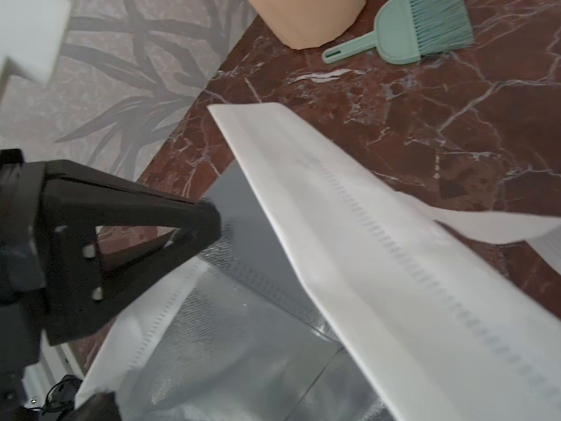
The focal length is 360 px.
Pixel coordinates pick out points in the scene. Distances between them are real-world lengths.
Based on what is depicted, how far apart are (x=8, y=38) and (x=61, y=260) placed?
0.08m

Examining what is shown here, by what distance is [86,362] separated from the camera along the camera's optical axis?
0.52m

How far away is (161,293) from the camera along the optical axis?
0.658 ft

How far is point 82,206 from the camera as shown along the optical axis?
0.15 m

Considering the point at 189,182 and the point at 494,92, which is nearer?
the point at 494,92

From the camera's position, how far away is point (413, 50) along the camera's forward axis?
46.1 centimetres

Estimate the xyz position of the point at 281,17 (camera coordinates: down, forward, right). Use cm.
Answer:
(-25.5, 50.7, 0.1)

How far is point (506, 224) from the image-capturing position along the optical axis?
340mm

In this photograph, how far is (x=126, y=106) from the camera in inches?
25.29

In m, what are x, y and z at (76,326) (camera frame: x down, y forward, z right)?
(0.047, 0.161, -0.089)

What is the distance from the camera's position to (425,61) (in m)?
0.46

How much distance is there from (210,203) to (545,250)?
0.998 ft

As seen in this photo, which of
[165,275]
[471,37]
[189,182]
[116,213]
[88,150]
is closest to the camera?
[116,213]

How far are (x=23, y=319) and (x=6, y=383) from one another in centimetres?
2.5

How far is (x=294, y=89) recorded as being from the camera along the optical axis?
54.4 cm

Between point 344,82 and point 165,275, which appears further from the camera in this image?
point 344,82

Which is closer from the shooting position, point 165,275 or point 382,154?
point 165,275

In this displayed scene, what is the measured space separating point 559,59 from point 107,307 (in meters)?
0.48

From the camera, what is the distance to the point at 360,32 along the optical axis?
52.8 cm

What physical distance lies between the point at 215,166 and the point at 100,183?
39.1 cm

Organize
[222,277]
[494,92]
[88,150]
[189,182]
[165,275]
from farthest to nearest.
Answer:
1. [88,150]
2. [189,182]
3. [494,92]
4. [222,277]
5. [165,275]

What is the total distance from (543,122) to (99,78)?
2.044ft

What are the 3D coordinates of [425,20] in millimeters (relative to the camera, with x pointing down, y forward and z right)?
(-236, 470, 193)
